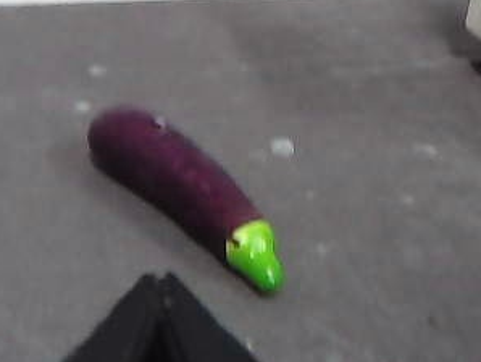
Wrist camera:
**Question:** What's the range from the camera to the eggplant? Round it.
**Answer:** Approximately 41 cm

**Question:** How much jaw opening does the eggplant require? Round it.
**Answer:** Approximately 4 cm

